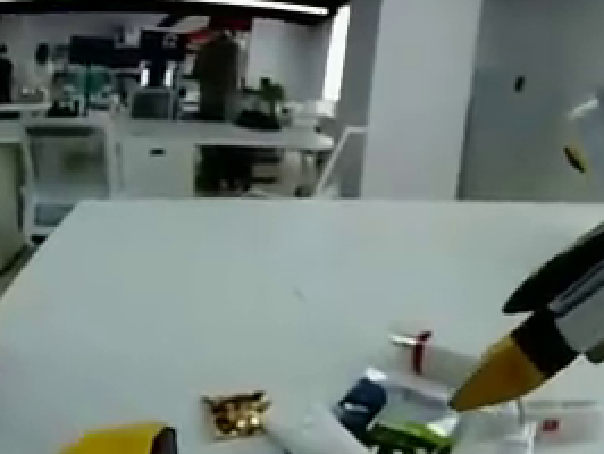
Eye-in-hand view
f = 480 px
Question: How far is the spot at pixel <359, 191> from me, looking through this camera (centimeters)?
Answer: Looks like 309 cm.

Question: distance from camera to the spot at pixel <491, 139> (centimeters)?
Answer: The spot at pixel <491, 139> sits about 373 cm away.

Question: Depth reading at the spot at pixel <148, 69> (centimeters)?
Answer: Approximately 474 cm.

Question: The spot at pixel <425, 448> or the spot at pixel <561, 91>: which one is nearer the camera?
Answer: Looks like the spot at pixel <425, 448>.

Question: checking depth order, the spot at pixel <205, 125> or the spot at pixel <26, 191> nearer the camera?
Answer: That would be the spot at pixel <26, 191>.

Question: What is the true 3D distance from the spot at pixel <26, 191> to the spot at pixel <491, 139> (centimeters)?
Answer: My estimate is 341 cm.

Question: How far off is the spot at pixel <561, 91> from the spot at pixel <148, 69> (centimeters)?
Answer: They're about 398 cm apart.

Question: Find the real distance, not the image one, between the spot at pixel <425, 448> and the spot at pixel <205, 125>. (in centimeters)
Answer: roughly 313 cm

